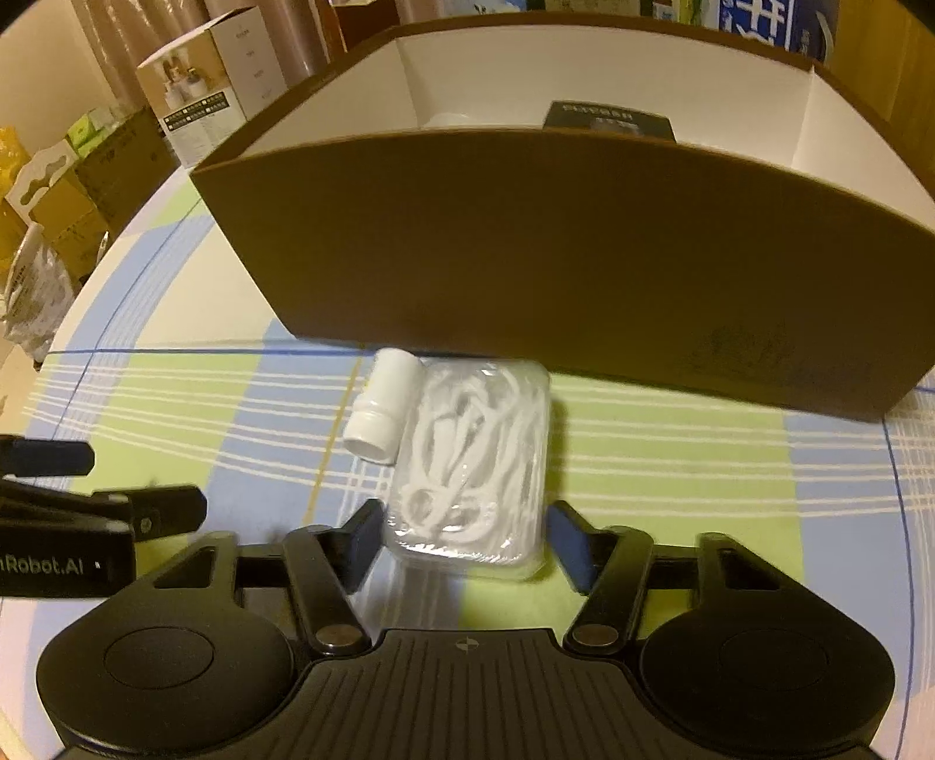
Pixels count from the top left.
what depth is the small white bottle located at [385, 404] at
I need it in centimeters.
18.5 cm
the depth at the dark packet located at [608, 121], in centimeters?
20.8 cm
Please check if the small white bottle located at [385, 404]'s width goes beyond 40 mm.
no
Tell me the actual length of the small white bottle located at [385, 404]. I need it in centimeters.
5.2 cm
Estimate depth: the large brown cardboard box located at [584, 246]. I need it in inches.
5.3 in
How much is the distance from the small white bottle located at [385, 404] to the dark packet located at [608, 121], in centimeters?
20.4 cm
